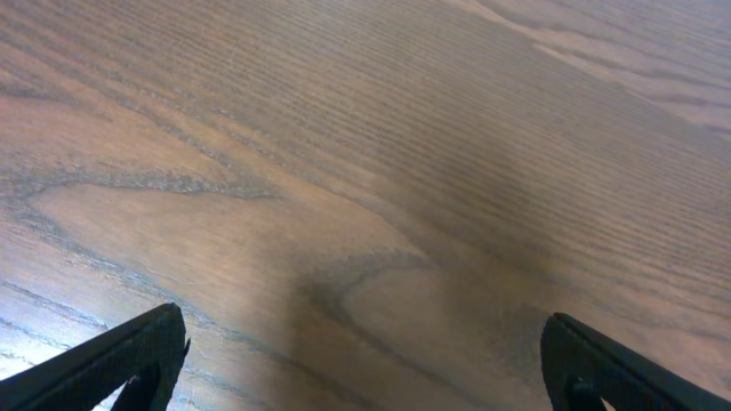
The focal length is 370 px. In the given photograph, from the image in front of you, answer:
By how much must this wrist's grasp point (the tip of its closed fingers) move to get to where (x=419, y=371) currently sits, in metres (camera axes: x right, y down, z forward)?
(0.026, 0.041, 0.072)

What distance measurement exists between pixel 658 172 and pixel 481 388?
0.634ft

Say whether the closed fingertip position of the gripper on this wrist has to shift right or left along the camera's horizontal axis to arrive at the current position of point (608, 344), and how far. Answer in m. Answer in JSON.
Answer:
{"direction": "right", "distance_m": 0.051}

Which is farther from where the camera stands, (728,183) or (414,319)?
(728,183)

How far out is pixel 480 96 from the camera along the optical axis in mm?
233

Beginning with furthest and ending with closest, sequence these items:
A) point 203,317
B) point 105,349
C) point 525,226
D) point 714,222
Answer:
1. point 714,222
2. point 525,226
3. point 203,317
4. point 105,349

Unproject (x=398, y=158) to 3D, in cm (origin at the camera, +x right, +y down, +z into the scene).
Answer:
(2.0, -2.5, 20.3)

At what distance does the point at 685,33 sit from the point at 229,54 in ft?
1.220

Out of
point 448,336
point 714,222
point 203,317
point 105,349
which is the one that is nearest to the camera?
point 105,349

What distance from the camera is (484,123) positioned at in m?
0.226

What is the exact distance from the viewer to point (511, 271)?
0.639 ft

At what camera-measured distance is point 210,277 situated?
161mm

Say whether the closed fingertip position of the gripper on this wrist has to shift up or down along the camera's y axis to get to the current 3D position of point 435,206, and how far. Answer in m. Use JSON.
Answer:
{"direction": "up", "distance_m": 0.034}

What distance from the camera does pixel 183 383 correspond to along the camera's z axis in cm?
14.5

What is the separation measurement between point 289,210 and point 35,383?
12.6 cm

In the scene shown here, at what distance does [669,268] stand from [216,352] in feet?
0.833

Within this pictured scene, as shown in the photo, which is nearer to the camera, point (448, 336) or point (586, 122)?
point (448, 336)

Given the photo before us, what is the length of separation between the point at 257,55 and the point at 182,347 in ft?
0.536

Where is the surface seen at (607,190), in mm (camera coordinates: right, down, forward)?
(153, -9, 230)

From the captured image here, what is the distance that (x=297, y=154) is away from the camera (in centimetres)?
19.0

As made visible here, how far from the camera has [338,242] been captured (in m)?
0.179

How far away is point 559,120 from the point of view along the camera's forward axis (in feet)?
0.793

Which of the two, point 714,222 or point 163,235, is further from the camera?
point 714,222

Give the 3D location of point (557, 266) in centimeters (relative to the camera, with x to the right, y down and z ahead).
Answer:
(10.8, 3.4, 20.2)

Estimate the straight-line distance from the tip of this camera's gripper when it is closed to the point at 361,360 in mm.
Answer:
76

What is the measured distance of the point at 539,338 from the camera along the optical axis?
0.608 ft
